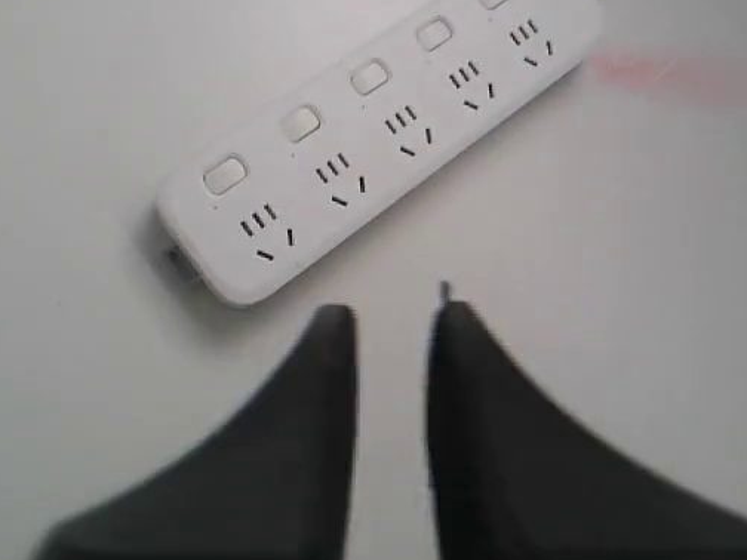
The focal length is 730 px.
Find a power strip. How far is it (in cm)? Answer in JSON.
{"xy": [335, 150], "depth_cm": 34.3}
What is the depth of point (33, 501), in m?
0.31
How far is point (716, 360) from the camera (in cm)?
40.7
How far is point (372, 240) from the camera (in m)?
0.37
